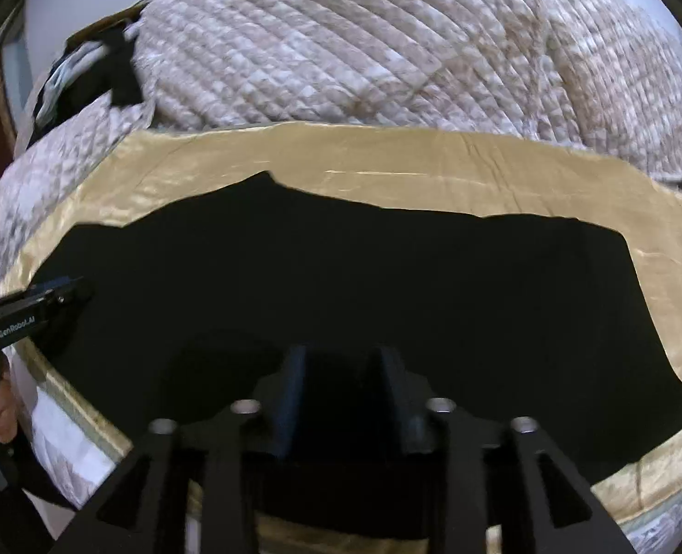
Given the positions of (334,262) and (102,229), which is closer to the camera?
(334,262)

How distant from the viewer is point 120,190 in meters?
0.331

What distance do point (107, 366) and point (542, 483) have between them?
0.227 meters

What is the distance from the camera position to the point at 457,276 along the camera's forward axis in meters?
0.154

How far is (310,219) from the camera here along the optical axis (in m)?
0.207

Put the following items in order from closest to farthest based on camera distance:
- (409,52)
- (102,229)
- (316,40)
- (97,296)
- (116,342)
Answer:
1. (116,342)
2. (97,296)
3. (102,229)
4. (409,52)
5. (316,40)

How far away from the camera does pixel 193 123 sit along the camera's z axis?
1.550ft

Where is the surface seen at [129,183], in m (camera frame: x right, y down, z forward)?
(-0.336, -0.149, 0.340)

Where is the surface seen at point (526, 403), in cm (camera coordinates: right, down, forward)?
(8.7, 5.9, 10.2)

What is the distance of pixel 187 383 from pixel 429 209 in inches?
8.31

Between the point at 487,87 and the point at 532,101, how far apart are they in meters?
0.087

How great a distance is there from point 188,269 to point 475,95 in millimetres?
486

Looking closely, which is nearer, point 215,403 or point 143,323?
point 215,403

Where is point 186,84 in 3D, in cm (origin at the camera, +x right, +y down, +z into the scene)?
(-31.6, -39.7, 42.0)

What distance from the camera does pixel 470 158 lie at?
288 mm

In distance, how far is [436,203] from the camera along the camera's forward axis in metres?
0.226

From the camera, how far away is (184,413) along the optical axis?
11.7cm

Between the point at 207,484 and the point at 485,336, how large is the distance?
0.134 meters

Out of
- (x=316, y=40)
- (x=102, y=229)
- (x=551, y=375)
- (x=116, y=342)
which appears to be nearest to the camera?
(x=551, y=375)

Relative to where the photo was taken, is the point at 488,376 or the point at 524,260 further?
the point at 524,260

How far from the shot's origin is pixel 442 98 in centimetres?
38.2

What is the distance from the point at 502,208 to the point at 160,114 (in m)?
0.664

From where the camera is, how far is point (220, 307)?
0.162m
